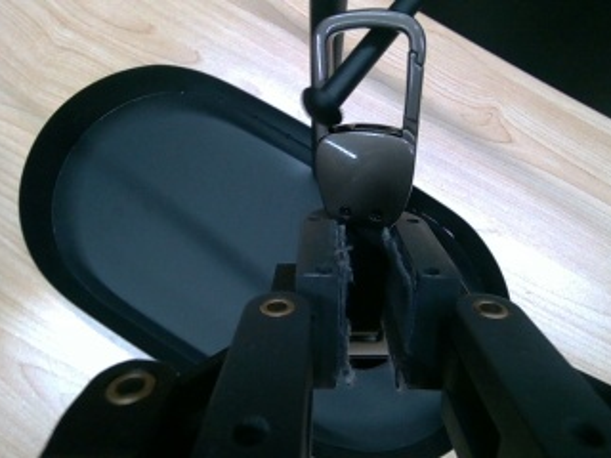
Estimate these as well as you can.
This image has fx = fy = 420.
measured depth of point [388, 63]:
28.6 cm
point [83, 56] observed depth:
29.0 cm
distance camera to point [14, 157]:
27.7 cm
